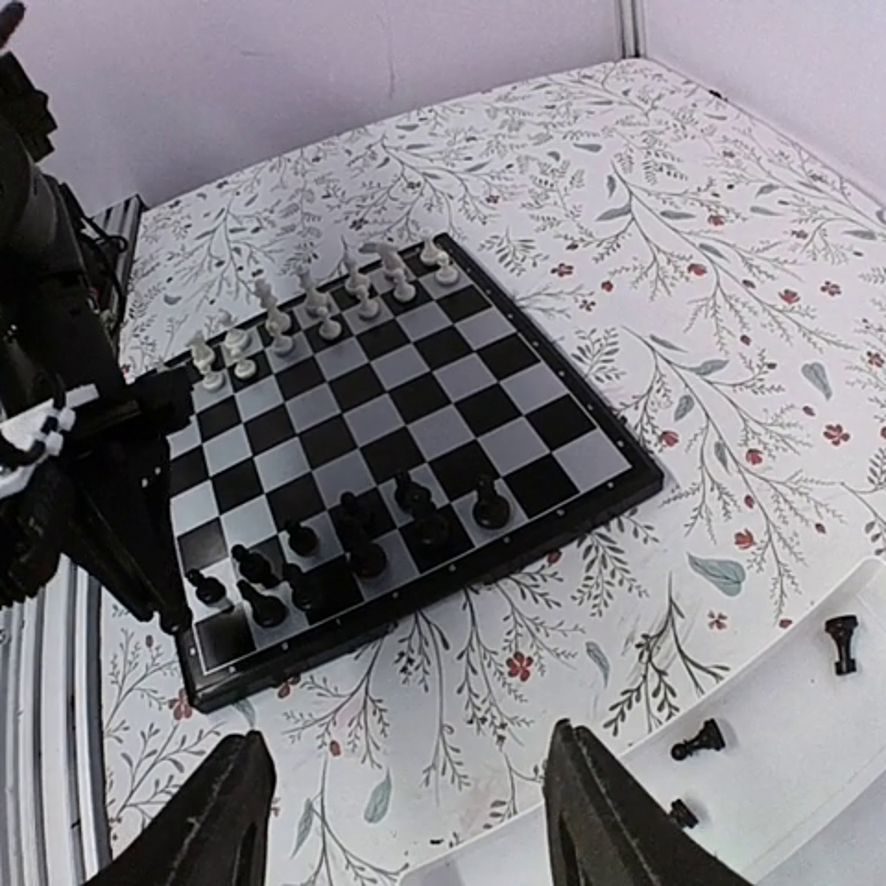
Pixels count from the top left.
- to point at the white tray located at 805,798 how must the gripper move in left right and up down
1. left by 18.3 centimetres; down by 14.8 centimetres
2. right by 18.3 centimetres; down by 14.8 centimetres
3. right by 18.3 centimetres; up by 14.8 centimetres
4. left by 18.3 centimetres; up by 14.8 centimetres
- 2
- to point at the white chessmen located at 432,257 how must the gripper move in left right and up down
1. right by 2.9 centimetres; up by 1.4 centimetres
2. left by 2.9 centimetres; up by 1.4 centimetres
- 1
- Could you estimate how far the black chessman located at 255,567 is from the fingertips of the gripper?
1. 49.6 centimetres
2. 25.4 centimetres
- 2
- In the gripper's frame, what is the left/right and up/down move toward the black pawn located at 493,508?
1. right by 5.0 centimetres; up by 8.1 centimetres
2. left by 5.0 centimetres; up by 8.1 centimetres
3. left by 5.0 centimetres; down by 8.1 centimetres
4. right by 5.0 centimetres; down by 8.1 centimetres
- 4
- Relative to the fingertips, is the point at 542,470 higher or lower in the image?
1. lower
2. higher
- 2
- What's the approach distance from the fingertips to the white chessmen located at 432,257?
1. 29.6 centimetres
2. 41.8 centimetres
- 2
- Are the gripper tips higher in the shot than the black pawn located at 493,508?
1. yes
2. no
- 2
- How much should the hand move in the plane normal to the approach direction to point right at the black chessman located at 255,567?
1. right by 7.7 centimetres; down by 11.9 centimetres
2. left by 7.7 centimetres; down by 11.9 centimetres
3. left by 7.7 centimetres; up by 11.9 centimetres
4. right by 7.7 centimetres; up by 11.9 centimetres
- 2
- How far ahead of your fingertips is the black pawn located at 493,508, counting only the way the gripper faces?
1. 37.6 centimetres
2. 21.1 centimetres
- 2
